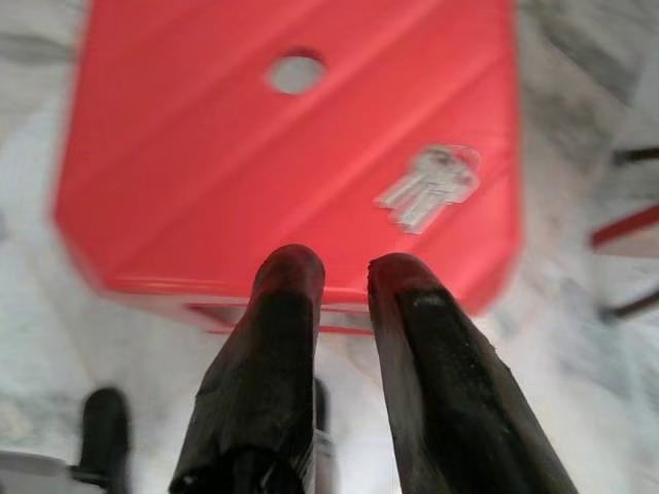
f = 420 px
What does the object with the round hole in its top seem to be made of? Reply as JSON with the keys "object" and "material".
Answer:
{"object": "red stool", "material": "plastic"}
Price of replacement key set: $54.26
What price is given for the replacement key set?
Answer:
$54.26
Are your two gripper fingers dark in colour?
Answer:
Yes, they're black.
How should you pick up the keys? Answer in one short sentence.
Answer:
Pinch the keys gently by their wide heads or the ring and lift them straight up.
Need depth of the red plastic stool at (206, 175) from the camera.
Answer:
about 22.7 centimeters
